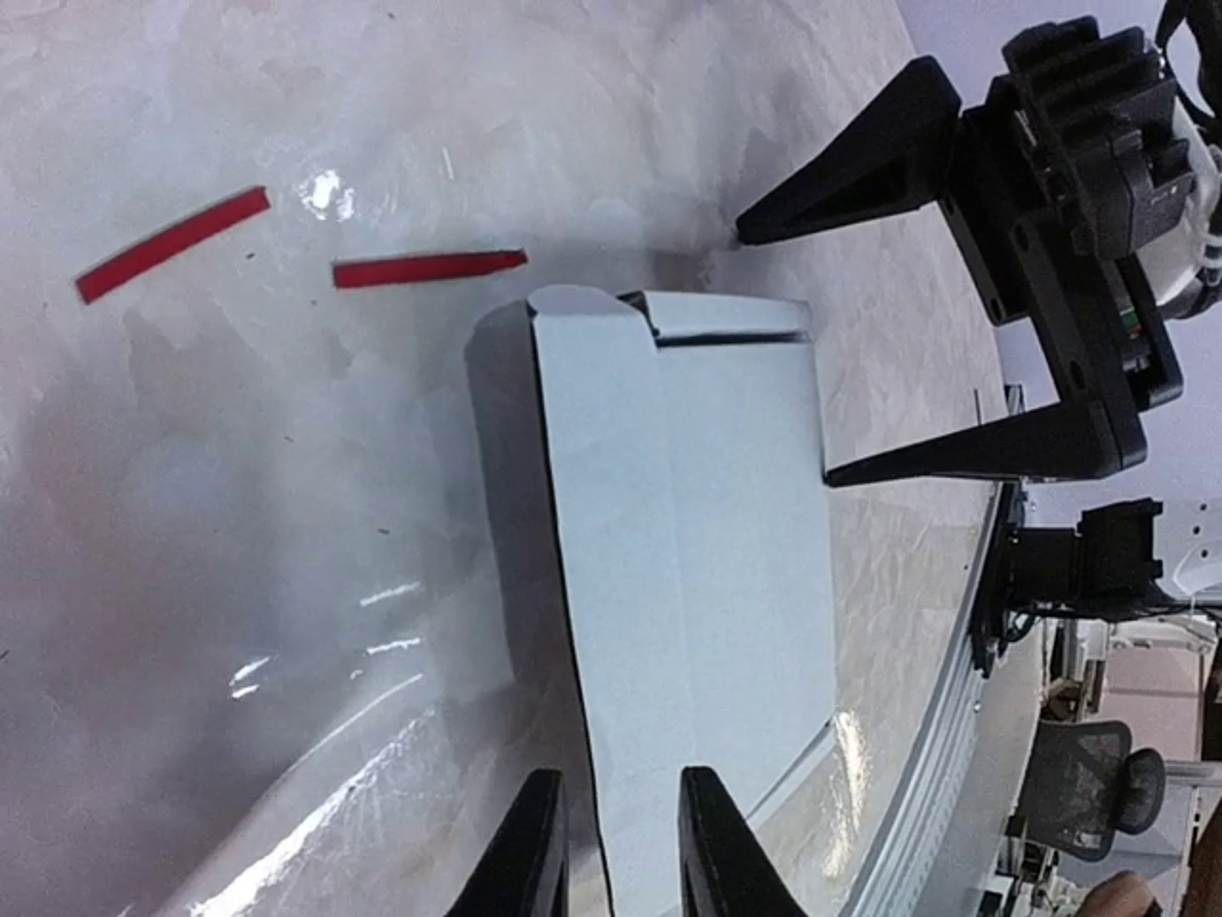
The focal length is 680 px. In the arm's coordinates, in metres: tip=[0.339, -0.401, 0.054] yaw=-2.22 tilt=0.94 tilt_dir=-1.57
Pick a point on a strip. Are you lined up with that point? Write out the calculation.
Strip: pixel (184, 234)
Spot straight below the gripper: (458, 729)
Error right in the picture ≈ -0.054 m
Error up in the picture ≈ 0.087 m
Picture right, in the arm's axes = (cos(yaw), sin(yaw)) = (cos(-2.22), sin(-2.22)) = (-0.605, -0.797)
Picture up, in the arm's axes = (-sin(yaw), cos(yaw)) = (0.797, -0.605)
Move = error right · picture right + error up · picture up = -0.054 · (-0.605, -0.797) + 0.087 · (0.797, -0.605) = (0.102, -0.010) m
Goal = tip + move = (0.339, -0.401) + (0.102, -0.010) = (0.441, -0.411) m
Distance to move = √(0.102² + (-0.010)²) = 0.102 m
Lined up (within 0.02 m)? 0.102 ≥ 0.02, so no
